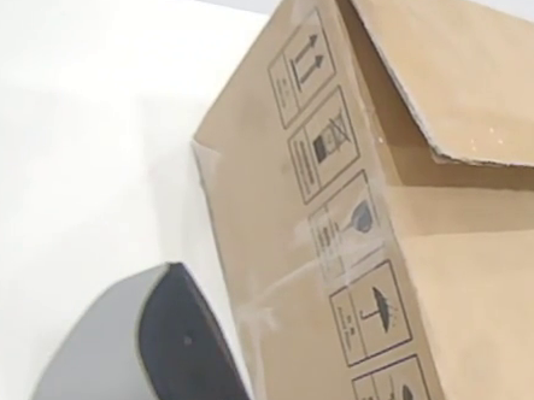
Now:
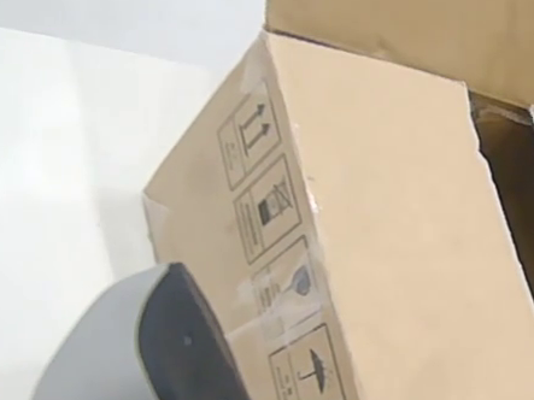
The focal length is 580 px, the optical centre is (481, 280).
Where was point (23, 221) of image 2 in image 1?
[77, 169]
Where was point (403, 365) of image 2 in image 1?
[468, 303]
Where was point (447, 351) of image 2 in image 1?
[512, 289]
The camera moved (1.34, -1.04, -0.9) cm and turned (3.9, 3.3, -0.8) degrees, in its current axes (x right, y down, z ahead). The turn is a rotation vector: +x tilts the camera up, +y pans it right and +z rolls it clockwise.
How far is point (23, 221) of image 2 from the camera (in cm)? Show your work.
Match in image 1: (77, 169)
Lens distortion: too large to triangulate
Depth by eye ~ 30.0 cm
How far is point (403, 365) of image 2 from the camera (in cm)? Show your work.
Match in image 1: (468, 303)
Lens distortion: small
With the camera's turn undone = (468, 303) rotated by (-3.9, -3.3, 0.8) degrees = (434, 342)
Disparity in x = 434 - 403 = 31 px
Pixels from centre = 434 - 481 = -47 px
Depth = (focal length * move right - pixels from centre * move ahead) / disparity = (580 * 1.34 - (-47) * (-0.9)) / 31 = (777.2 - 42.3) / 31 = 734.9 / 31 = 23.7 cm
